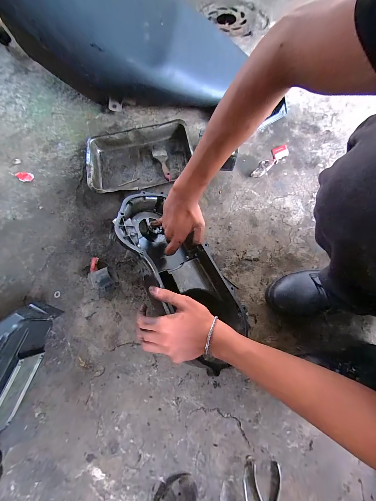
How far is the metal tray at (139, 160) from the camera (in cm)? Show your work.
Edges: (85, 171), (192, 149)
True span ≈ 32.4 cm
Span in the image = √((192 - 85)² + (171 - 149)²) = 109 px
Focal length ≈ 200 px
Depth = focal length · true span / span in the image = 200 · 32.4 / 109 = 59.4 cm
